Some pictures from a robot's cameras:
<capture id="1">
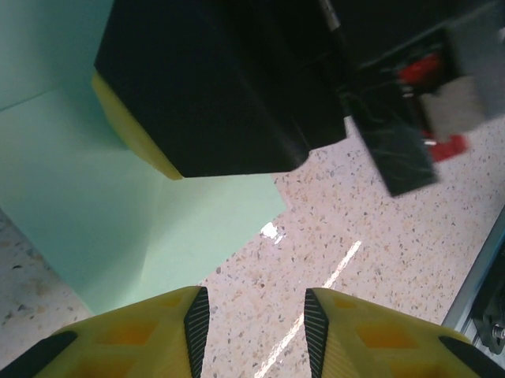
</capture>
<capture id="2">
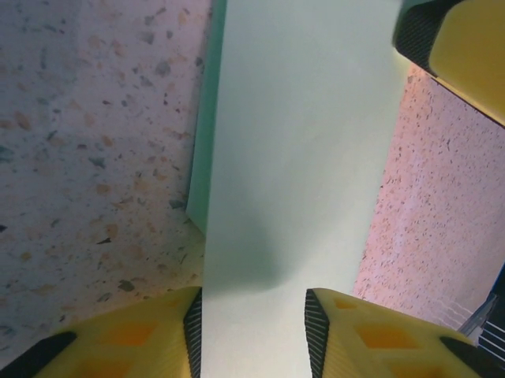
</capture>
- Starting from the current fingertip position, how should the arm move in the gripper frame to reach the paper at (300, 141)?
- 1.4 centimeters right; 4.0 centimeters up; 3.1 centimeters forward.
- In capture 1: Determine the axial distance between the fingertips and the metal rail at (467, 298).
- 14.1 centimeters.
